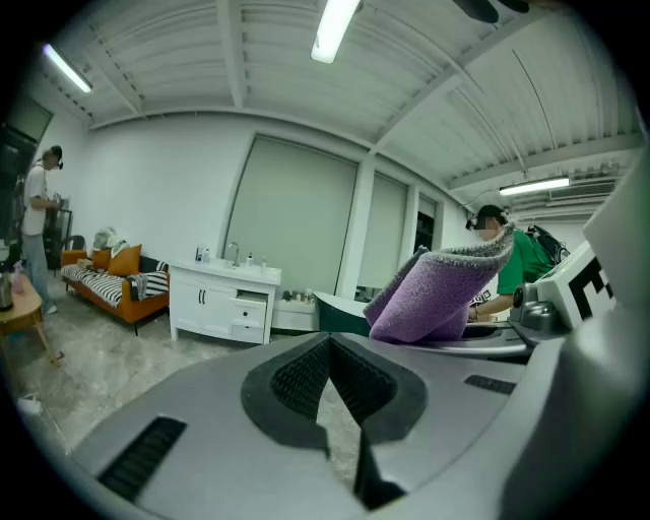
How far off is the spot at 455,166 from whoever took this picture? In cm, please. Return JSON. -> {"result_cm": 185.0}
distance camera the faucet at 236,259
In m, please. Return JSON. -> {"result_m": 1.470}
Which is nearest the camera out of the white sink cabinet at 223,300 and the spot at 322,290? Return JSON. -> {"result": "white sink cabinet at 223,300"}
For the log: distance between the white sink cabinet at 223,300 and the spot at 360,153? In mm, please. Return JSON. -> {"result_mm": 2418}
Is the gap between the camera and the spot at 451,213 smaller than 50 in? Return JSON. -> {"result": false}
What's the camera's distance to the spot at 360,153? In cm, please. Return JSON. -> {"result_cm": 191.9}
